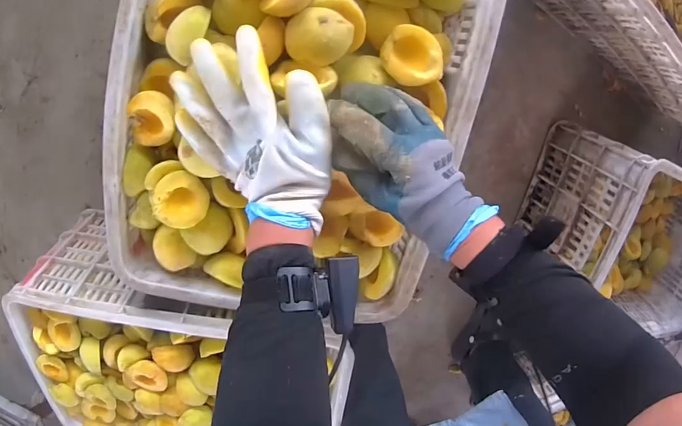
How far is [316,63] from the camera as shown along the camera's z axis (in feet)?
1.137

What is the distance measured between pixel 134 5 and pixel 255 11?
0.118 m

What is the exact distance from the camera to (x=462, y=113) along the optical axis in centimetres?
37.2

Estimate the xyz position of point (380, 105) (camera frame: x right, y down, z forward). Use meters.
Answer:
(0.034, -0.092, 0.325)

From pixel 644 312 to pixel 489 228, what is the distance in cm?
76.6

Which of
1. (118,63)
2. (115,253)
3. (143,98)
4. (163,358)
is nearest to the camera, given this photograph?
(118,63)

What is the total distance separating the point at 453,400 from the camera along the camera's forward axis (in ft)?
3.182

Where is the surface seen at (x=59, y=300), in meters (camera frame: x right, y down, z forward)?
(-0.372, 0.122, 0.411)

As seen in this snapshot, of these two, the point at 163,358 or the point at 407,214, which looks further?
the point at 163,358

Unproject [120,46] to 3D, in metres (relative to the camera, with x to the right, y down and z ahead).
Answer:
(-0.212, -0.153, 0.303)

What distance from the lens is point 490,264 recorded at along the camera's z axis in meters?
0.301

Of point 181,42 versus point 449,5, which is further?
point 449,5

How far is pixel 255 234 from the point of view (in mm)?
336

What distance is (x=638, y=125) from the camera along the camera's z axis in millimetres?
707

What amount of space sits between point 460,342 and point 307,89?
75.3 cm

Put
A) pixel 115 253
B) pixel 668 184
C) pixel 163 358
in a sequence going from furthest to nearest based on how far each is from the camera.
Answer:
pixel 668 184
pixel 163 358
pixel 115 253

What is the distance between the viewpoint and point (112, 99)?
323 millimetres

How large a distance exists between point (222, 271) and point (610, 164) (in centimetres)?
59.7

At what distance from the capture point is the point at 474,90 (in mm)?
361

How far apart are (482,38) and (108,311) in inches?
20.83

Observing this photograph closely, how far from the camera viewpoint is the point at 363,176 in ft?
1.128

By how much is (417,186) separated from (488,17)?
7.40 inches
